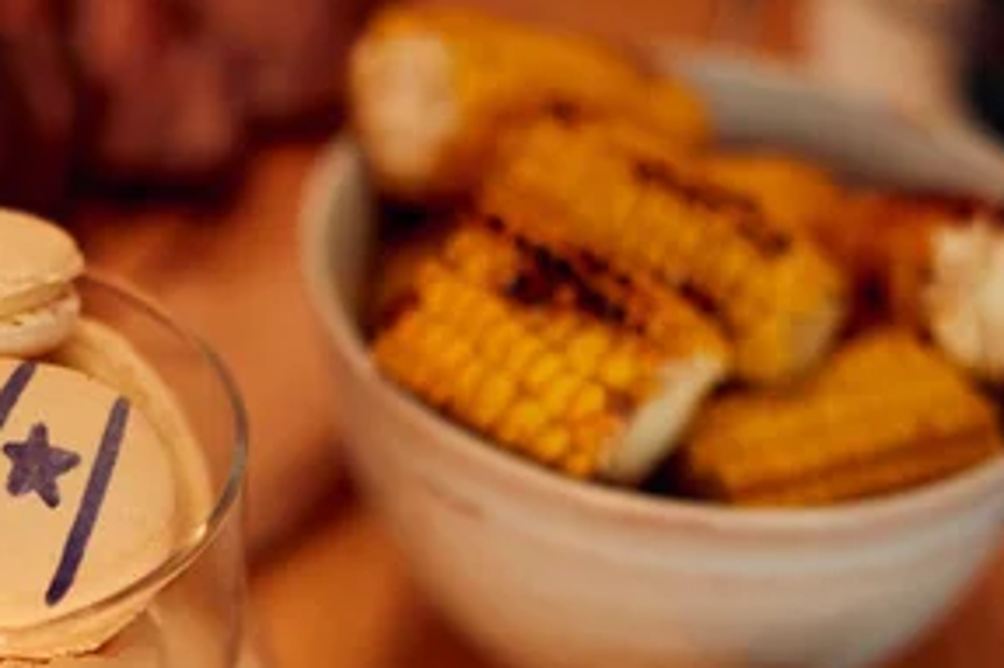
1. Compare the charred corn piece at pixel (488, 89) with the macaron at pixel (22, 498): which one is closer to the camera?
macaron
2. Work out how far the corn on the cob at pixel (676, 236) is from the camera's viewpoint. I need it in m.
0.584
